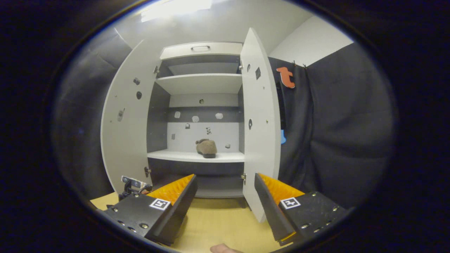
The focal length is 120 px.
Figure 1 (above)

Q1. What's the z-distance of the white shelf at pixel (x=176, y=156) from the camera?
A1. approximately 46.8 centimeters

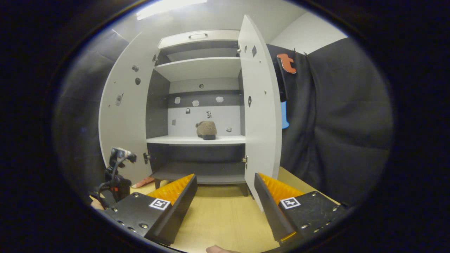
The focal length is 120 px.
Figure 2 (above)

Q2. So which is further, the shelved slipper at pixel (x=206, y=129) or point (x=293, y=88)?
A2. point (x=293, y=88)

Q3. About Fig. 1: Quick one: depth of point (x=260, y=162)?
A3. approximately 27.9 centimeters

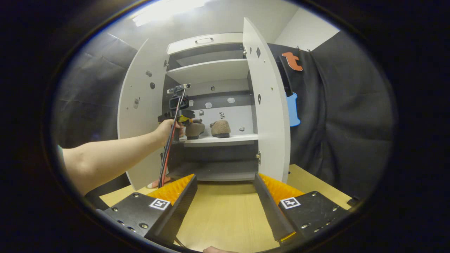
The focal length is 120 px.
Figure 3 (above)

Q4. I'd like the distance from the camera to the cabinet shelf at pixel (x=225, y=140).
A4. approximately 46.1 centimeters

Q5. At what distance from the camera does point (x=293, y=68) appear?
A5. approximately 73.7 centimeters

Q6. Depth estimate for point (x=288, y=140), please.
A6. approximately 20.8 centimeters

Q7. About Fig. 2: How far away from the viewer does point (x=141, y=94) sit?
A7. approximately 37.0 centimeters

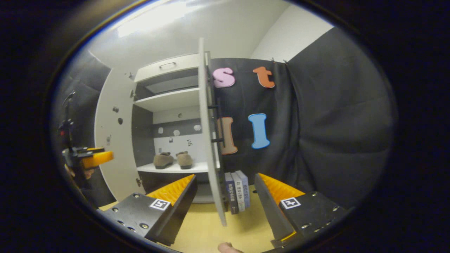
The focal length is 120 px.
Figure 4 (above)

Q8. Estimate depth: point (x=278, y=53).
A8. approximately 112.6 centimeters

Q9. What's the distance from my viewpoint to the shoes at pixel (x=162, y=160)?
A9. approximately 49.2 centimeters

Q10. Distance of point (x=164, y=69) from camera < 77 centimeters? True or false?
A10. true

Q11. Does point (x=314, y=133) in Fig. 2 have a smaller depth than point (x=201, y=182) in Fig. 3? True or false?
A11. false

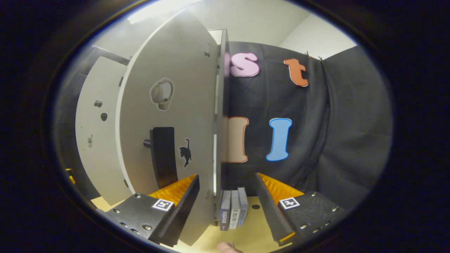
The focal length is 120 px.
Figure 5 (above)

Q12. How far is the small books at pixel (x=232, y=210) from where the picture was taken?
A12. approximately 32.5 centimeters

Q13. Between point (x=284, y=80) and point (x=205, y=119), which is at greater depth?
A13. point (x=284, y=80)

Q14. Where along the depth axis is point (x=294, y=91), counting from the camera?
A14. approximately 59.9 centimeters

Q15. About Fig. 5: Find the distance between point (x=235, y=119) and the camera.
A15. approximately 64.0 centimeters

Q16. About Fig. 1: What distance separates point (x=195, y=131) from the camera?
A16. approximately 73.1 centimeters

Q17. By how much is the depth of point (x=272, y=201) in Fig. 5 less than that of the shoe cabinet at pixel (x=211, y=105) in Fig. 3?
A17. 68.8 centimeters

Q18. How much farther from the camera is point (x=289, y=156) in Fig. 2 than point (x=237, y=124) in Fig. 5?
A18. 21.1 centimeters

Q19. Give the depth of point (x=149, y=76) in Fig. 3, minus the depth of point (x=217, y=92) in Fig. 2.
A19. -34.6 centimeters

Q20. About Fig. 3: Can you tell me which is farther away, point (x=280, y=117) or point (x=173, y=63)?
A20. point (x=173, y=63)

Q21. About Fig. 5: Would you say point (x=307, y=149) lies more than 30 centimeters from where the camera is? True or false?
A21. true

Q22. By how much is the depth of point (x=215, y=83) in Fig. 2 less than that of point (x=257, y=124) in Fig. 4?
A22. 16.3 centimeters

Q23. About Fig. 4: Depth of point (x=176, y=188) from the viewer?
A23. approximately 9.9 centimeters

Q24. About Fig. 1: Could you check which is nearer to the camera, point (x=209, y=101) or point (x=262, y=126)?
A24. point (x=262, y=126)

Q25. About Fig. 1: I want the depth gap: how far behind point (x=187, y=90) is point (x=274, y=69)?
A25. approximately 17.8 centimeters

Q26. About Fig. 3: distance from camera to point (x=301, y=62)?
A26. approximately 71.7 centimeters

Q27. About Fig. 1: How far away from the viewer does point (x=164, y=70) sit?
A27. approximately 53.0 centimeters

